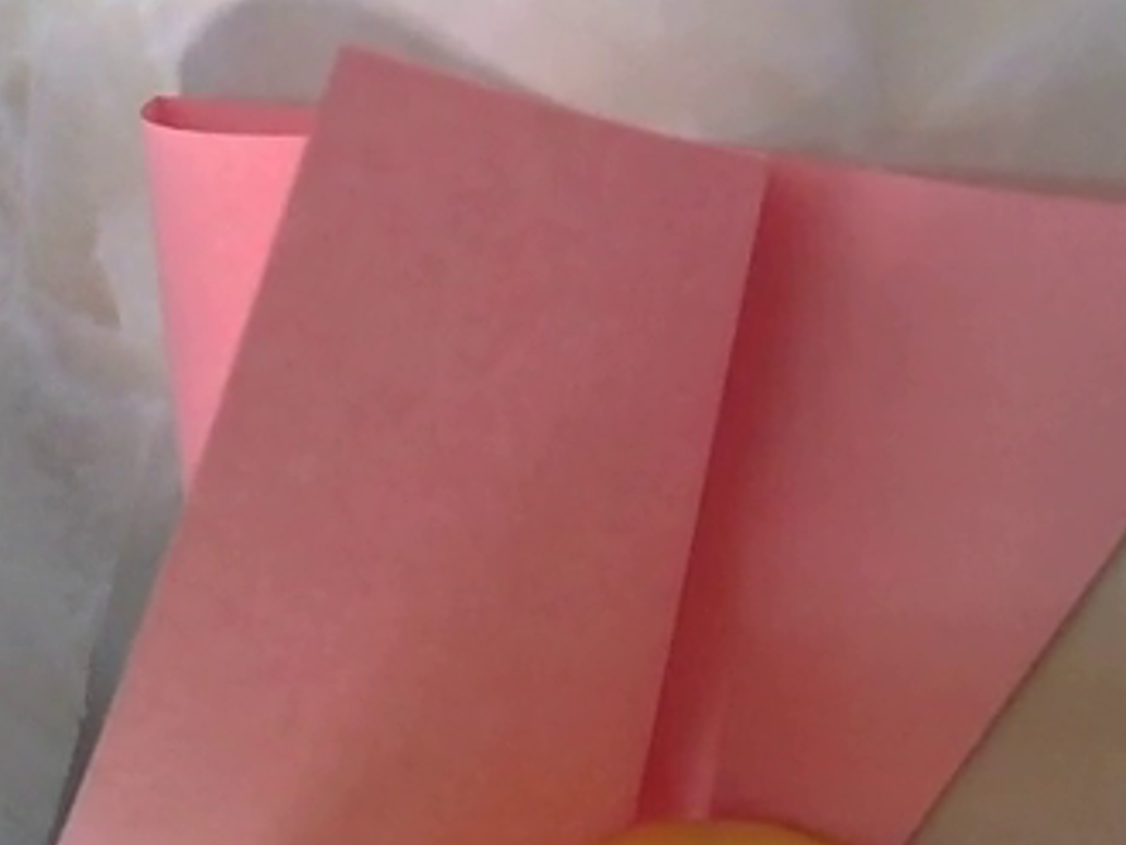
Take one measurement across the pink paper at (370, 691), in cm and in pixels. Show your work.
Real span ≈ 3.0 cm
Edges: (154, 601), (634, 801)
Span in pixels = √((634 − 154)² + (801 − 601)²) = 520 px
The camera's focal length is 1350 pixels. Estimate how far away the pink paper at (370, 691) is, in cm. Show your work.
Distance from the camera = focal length × real span / span in pixels = 1350 × 3.0 / 520 = 7.8 cm
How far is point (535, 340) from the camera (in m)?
0.07
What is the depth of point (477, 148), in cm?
6.8
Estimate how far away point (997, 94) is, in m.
0.07
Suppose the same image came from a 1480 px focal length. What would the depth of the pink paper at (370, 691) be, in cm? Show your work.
Distance from the camera = focal length × real span / span in pixels = 1480 × 3.0 / 520 = 8.5 cm
